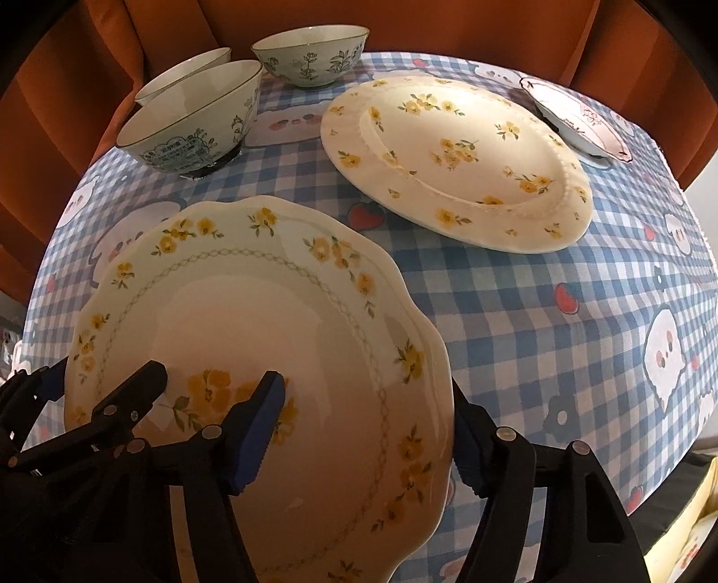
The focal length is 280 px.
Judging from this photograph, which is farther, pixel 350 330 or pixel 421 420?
pixel 350 330

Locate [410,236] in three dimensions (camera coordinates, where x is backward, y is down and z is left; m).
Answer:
(-0.161, -0.043, -0.033)

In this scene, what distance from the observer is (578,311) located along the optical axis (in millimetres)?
141

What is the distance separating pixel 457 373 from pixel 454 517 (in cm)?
7.9

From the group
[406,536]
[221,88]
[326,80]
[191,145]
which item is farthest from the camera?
[326,80]

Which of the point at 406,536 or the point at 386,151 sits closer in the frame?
the point at 406,536

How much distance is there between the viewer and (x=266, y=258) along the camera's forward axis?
13.0 centimetres

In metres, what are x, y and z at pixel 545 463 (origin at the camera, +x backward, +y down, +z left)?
(-0.060, 0.048, -0.058)

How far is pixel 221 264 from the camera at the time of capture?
13.3 centimetres

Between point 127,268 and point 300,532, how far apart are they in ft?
0.556

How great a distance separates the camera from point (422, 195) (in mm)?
130

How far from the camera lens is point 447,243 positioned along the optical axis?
0.158 metres

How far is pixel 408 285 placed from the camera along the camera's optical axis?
5.86 inches

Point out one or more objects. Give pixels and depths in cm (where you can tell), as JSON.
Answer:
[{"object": "round floral plate", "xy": [458, 157], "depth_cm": 18.0}, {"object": "small pink-patterned plate", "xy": [579, 117]}]

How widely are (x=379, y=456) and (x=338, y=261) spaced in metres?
0.085

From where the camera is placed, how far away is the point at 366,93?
17.4cm

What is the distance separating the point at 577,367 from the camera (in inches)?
5.04

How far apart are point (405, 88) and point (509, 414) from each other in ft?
0.851
